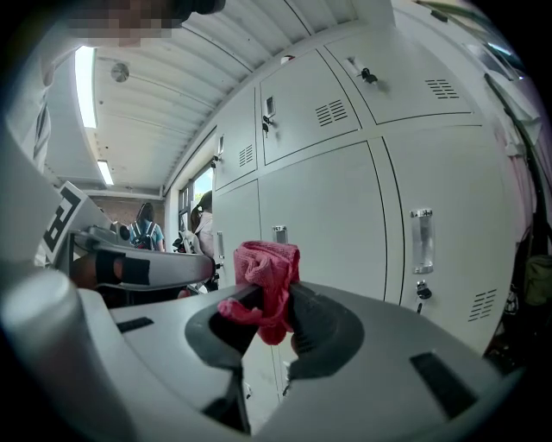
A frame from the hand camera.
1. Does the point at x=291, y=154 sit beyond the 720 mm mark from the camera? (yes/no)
no
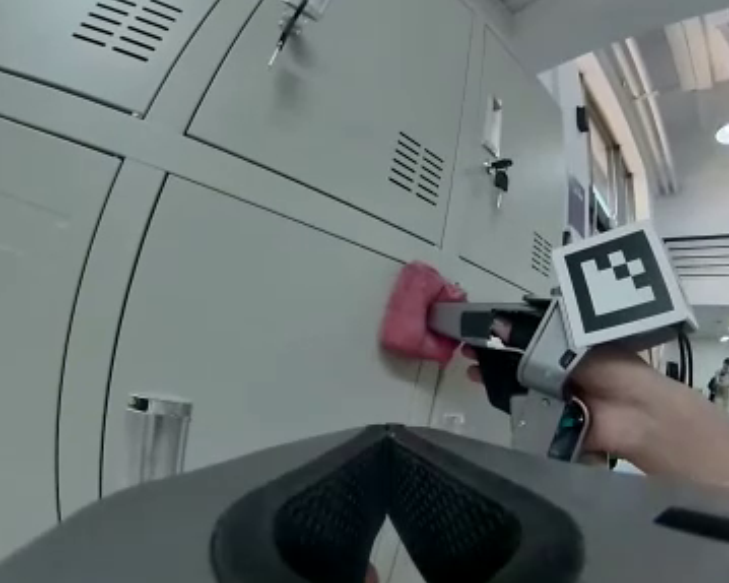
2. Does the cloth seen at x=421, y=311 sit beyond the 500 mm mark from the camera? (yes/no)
no
